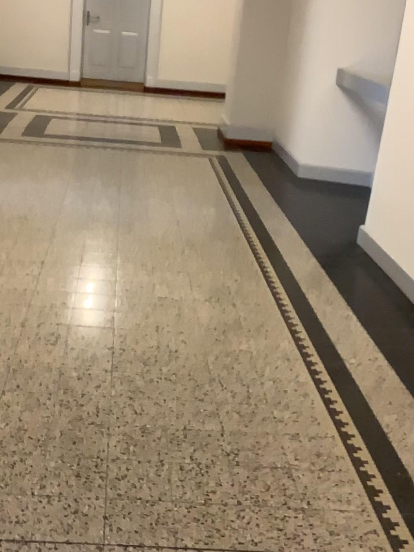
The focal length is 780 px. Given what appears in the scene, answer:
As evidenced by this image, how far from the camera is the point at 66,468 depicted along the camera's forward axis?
2459 millimetres

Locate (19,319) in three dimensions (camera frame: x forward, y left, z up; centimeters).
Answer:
(343, 84, -20)

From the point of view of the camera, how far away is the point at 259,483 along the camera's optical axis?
8.25ft

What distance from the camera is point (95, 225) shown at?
4835 millimetres

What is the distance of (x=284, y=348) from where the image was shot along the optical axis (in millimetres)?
3468

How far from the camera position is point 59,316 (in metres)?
3.52

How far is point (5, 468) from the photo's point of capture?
242 cm

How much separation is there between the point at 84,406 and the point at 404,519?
3.74 feet

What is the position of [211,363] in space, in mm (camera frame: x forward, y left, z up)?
(3264, -19, -363)

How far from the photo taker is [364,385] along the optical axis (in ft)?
10.5

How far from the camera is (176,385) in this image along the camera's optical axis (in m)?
3.05

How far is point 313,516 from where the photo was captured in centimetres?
239

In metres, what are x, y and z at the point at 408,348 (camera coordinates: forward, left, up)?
(3.55, -0.90, -0.32)
